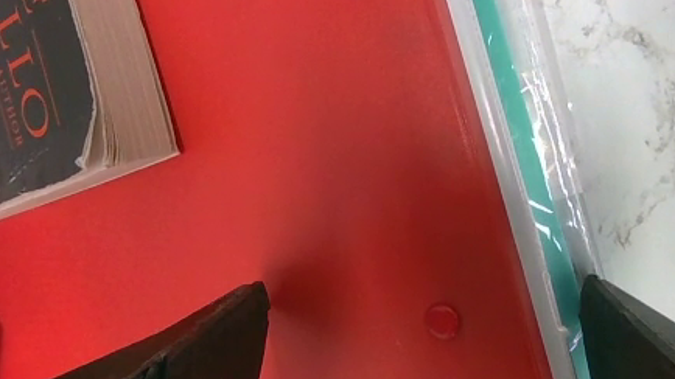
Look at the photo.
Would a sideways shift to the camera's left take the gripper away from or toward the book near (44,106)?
toward
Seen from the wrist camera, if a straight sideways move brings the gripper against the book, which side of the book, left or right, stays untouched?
left
